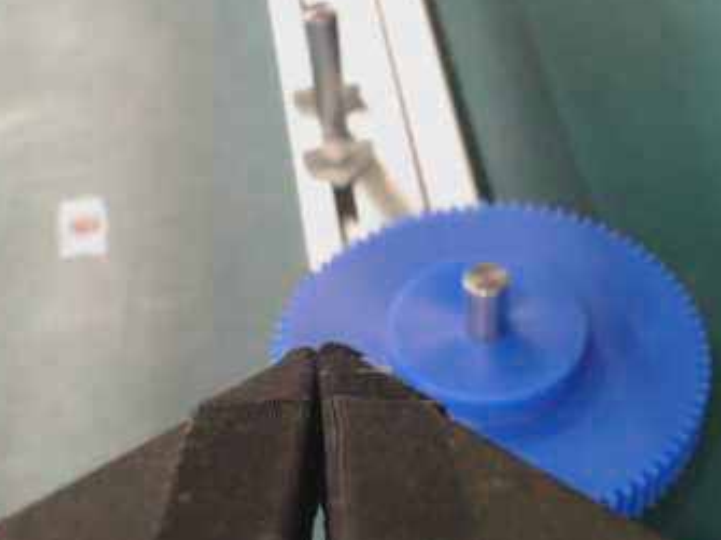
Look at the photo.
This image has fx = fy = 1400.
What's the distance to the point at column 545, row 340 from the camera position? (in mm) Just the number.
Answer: 376
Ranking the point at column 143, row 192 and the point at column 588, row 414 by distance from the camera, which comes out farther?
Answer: point at column 143, row 192
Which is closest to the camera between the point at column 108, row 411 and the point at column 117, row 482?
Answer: point at column 117, row 482
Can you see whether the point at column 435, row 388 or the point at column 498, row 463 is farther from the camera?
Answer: point at column 435, row 388
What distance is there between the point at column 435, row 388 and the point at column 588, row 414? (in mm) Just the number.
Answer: 42
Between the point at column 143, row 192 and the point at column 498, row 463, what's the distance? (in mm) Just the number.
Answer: 417
